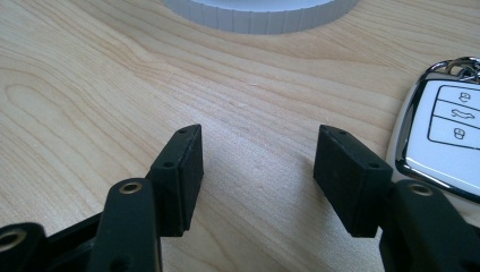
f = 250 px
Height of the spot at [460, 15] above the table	0.000 m
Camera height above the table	0.103 m
